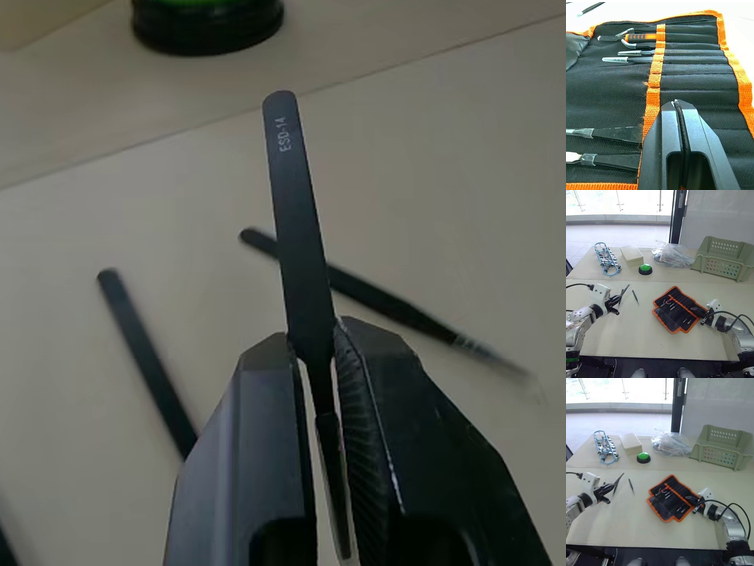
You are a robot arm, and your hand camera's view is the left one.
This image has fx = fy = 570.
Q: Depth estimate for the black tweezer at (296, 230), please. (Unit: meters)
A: 0.11 m.
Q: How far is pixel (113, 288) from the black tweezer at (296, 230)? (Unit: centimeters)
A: 11 cm.
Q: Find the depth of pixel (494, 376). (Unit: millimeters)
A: 170 mm.
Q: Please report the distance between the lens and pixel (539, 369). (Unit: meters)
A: 0.17 m.
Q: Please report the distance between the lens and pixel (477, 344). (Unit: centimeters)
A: 18 cm.
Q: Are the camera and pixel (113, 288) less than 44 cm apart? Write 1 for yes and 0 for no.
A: 1
